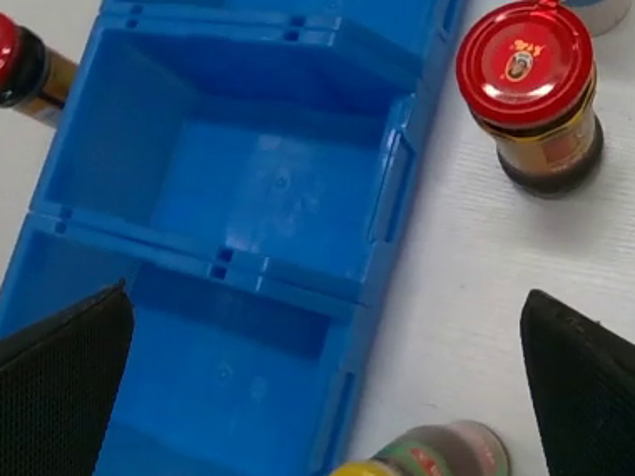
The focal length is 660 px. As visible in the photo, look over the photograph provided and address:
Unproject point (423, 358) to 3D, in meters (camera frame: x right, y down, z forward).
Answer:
(0.071, 0.080, 0.436)

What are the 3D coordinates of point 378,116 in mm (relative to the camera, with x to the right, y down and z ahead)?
(46, -90, 483)

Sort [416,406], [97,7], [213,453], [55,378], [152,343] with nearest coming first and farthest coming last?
1. [55,378]
2. [416,406]
3. [213,453]
4. [152,343]
5. [97,7]

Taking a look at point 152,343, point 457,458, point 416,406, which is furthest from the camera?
point 152,343

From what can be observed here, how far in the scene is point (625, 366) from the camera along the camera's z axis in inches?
3.74

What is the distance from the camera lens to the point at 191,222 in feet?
1.78

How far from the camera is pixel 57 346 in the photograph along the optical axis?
0.12m

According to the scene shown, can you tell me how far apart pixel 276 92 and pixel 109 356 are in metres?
0.39

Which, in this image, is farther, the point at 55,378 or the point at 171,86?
the point at 171,86

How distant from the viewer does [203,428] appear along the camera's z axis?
0.49 metres

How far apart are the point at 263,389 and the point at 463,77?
0.895 feet

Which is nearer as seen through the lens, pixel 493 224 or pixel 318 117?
pixel 493 224

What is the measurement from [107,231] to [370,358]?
19.4cm

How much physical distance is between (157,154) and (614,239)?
0.36 m

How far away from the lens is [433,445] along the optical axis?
0.967ft

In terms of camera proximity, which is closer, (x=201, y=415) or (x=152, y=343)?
(x=201, y=415)

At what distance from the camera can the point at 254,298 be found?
1.641 ft

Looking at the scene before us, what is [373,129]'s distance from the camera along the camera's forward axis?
1.598 ft

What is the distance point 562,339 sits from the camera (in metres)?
0.12

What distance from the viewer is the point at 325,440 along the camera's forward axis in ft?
1.35

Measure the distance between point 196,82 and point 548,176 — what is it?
0.30 meters

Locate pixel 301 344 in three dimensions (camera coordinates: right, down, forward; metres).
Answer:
(-0.011, 0.077, 0.475)

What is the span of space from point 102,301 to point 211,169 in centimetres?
41.8
